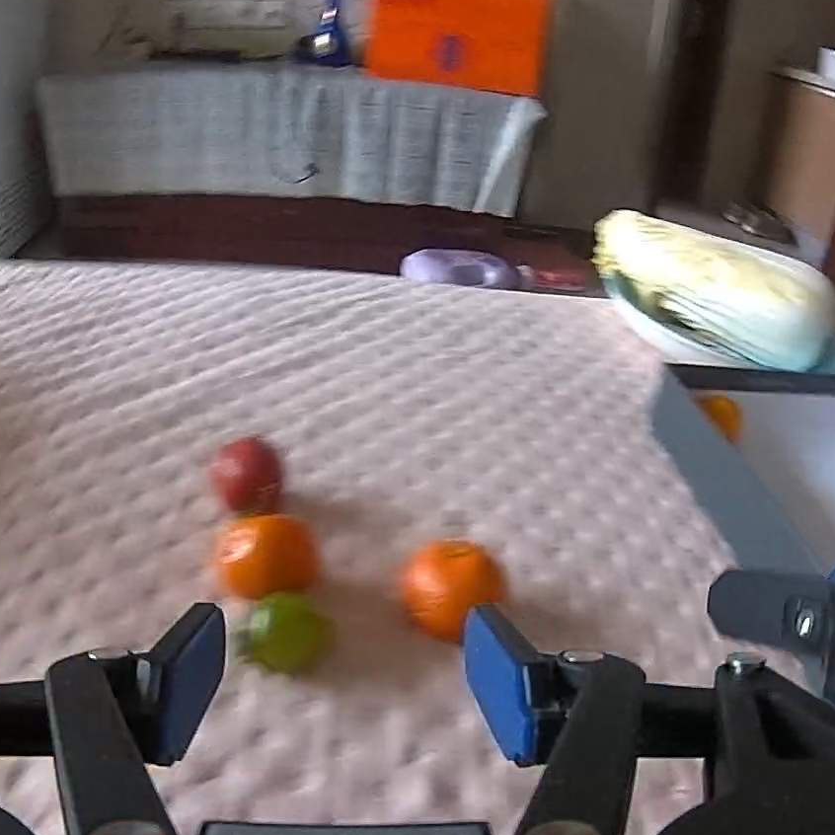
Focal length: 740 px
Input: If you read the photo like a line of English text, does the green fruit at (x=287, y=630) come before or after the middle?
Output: before
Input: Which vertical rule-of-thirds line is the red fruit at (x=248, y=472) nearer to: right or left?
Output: left
